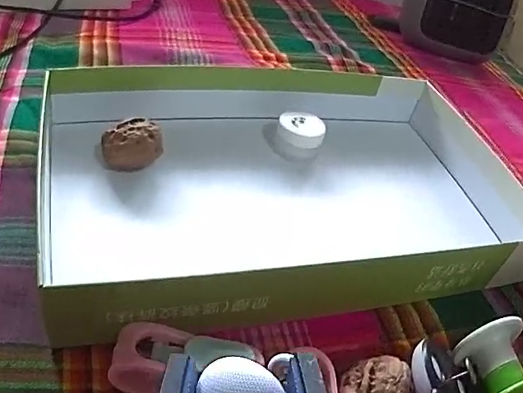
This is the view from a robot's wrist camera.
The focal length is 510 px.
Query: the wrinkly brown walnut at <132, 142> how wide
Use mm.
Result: Roughly 29 mm.
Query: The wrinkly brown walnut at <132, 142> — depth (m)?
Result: 0.230 m from the camera.
